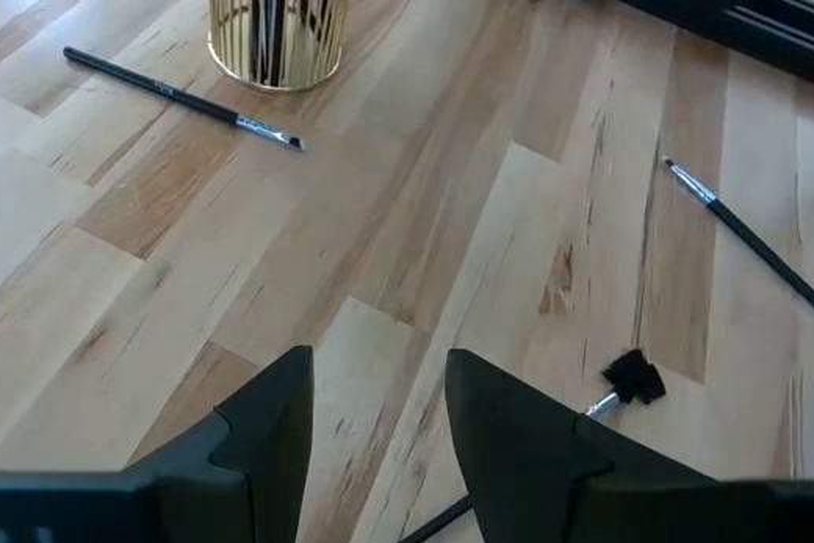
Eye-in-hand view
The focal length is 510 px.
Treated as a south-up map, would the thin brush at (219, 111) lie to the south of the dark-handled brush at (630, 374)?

Yes.

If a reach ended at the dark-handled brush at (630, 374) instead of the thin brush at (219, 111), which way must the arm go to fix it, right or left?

Left.

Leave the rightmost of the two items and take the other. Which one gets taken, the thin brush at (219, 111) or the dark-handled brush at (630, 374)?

The thin brush.

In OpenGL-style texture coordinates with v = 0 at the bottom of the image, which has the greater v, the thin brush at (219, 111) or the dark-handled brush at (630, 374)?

The thin brush.

